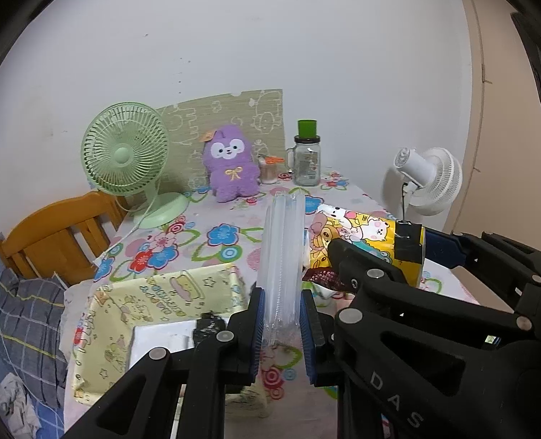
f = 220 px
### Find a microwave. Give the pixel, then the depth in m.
No microwave visible

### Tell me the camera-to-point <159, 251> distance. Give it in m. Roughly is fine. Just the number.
0.44

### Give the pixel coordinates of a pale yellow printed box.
<155, 310>

